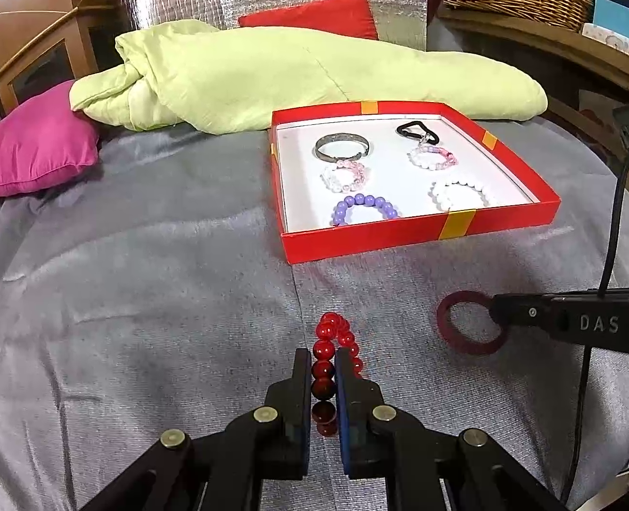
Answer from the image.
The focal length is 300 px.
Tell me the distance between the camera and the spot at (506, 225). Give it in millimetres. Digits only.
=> 221
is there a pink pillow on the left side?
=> Yes, at the left edge
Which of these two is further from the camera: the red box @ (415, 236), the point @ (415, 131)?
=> point @ (415, 131)
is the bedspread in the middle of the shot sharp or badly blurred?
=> Reasonably sharp
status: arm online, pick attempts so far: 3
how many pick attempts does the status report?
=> 3 attempts
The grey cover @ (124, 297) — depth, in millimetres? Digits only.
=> 213
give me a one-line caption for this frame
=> A black gripper holds a beaded bracelet over a bed, near a box of other bracelets.
